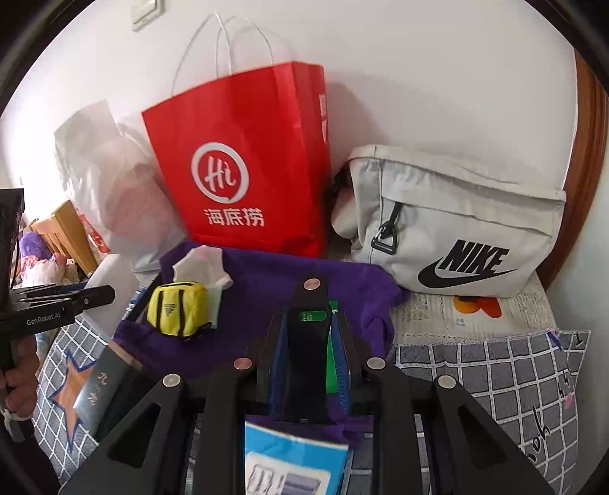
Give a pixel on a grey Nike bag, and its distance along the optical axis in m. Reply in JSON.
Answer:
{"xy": [457, 225], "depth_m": 0.221}

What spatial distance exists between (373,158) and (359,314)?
6.92 inches

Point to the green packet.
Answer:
[331,369]

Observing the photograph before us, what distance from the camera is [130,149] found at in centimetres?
28.1

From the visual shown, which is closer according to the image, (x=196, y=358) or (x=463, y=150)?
(x=196, y=358)

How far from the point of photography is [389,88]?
0.25 meters

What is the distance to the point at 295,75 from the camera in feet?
0.57

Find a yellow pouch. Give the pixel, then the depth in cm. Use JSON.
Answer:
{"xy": [177, 308], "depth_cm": 25.7}

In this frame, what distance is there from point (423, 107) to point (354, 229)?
21.1 centimetres

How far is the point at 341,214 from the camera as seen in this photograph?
0.30m

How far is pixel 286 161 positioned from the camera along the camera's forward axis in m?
0.24

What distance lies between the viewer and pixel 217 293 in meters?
0.28

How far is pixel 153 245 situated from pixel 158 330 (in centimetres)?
15.6

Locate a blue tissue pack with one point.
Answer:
(293, 461)

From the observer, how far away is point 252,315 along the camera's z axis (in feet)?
0.95

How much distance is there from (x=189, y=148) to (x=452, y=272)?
0.36 meters

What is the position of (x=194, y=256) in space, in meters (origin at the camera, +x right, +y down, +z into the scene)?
(-0.157, -0.004, 0.294)

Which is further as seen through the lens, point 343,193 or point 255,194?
point 343,193

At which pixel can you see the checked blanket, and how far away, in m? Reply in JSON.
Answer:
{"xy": [495, 366], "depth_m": 0.194}

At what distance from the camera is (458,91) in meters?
0.22

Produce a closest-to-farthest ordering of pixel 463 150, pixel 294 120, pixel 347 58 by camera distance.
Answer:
pixel 294 120 < pixel 347 58 < pixel 463 150

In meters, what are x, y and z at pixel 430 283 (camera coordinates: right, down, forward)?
(0.153, 0.031, 0.267)
